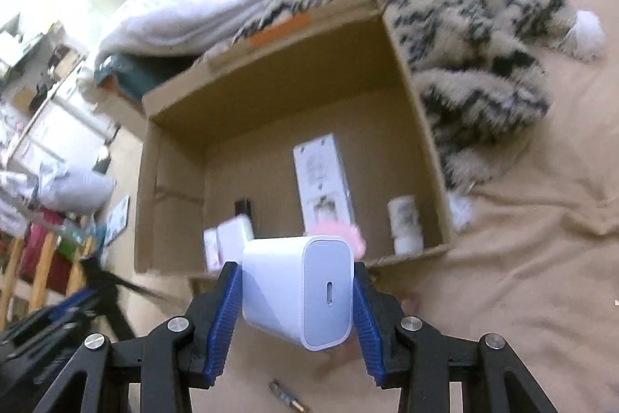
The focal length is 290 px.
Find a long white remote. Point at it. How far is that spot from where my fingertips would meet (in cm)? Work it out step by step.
Where the fingertips would meet: at (298, 276), depth ≈ 12.9 cm
Long white remote: at (321, 182), depth ≈ 27.1 cm
Ahead = object depth − fingertip depth = 27.1 − 12.9 = 14.2 cm
Right of the fingertips ≈ 2.4 cm
Down from the fingertips ≈ -5.1 cm
Straight-line distance = √(ahead² + right² + down²) = √(14.2² + 2.4² + (-5.1)²) = 15.3 cm
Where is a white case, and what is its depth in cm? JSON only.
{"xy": [235, 235], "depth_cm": 29.4}
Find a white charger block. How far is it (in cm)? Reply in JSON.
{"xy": [303, 289], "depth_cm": 9.6}
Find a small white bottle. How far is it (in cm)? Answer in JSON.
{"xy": [406, 224], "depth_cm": 22.3}
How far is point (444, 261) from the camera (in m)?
0.210
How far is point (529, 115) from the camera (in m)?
0.171
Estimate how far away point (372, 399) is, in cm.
18.2
